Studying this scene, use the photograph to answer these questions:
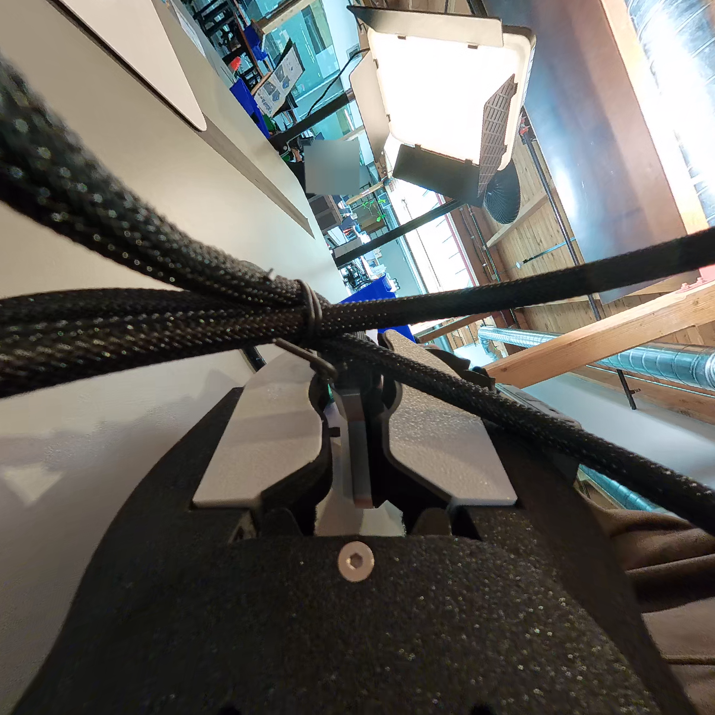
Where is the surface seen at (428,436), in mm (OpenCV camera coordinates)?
(18, 20, 77)

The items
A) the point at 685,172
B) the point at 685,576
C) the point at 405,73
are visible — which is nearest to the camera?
the point at 685,576

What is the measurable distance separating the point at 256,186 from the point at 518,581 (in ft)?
1.423

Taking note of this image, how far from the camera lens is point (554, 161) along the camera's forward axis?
1.863 m

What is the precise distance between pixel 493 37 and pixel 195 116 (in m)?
0.405

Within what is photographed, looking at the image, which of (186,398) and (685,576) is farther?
(685,576)

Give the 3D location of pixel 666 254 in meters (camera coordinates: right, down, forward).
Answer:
(0.065, -0.022, 0.063)

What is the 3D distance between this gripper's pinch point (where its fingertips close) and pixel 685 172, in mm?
2499

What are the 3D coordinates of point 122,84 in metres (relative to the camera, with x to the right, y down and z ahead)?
(-0.148, -0.172, 0.190)

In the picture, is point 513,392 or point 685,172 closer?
point 513,392

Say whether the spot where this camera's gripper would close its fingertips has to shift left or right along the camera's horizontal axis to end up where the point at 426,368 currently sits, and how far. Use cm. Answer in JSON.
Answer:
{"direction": "right", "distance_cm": 1.9}

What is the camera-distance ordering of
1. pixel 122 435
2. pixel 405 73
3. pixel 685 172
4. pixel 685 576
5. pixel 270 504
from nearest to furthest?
pixel 270 504, pixel 122 435, pixel 685 576, pixel 405 73, pixel 685 172

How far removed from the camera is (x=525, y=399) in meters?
0.213

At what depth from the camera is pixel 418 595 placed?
0.046 metres

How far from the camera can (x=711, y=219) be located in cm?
133.4

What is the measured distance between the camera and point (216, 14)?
14.104 feet

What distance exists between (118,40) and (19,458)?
273mm

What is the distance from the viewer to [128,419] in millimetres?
108

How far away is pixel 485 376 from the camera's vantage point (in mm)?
247

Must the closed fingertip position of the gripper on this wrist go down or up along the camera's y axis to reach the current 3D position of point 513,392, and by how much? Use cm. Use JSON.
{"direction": "down", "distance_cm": 3.8}

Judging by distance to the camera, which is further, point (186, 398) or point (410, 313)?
point (186, 398)

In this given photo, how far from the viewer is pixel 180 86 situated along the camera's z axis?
0.874 feet

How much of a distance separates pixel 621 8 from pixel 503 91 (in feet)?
7.270

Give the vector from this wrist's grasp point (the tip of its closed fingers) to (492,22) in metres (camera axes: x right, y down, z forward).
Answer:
(0.171, -0.412, 0.234)

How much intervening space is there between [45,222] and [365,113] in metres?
0.695

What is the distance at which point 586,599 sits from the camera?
0.049 m

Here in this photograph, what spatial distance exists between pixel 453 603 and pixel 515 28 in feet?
2.037
